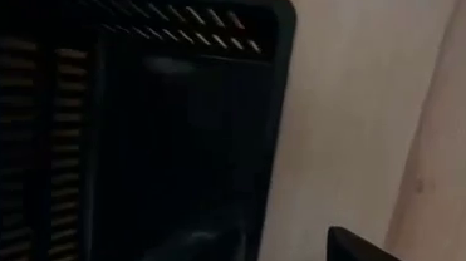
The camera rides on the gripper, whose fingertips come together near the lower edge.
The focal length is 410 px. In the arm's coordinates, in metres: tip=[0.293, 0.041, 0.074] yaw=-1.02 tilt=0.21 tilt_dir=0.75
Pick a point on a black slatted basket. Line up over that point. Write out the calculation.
Black slatted basket: at (121, 137)
Where the gripper would land: (285, 192)
Offset right in the image ≈ -0.079 m
Offset up in the image ≈ 0.026 m
Image right, in the arm's axes = (cos(yaw), sin(yaw)) = (cos(-1.02), sin(-1.02)) = (0.523, -0.852)
Image up, in the arm's axes = (-sin(yaw), cos(yaw)) = (0.852, 0.523)
Move = offset right * image right + offset up * image up = -0.079 * (0.523, -0.852) + 0.026 * (0.852, 0.523) = (-0.019, 0.081) m
Goal = tip + move = (0.293, 0.041) + (-0.019, 0.081) = (0.274, 0.122) m
Length of the move = sqrt((-0.019)^2 + 0.081^2) = 0.083 m
Lined up before moving (within 0.02 m)? 0.083 >= 0.02, so no
